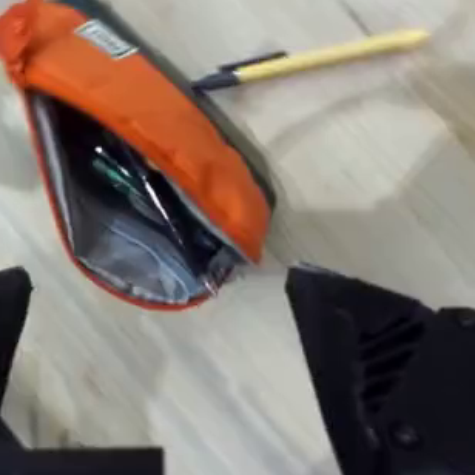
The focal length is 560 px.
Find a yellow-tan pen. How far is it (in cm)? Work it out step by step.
Pixel: (400, 40)
Opposite edges: (195, 82), (429, 34)
Size in pixels = sqrt((429 - 195)^2 + (82 - 34)^2) = 239 px
True size ≈ 14.3 cm
Depth = focal length * true size / size in pixels = 560 * 14.3 / 239 = 33.5 cm
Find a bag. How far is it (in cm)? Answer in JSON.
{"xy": [84, 79], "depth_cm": 32.1}
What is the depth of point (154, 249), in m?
0.378
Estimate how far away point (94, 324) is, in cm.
47.1
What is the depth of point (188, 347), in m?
0.444
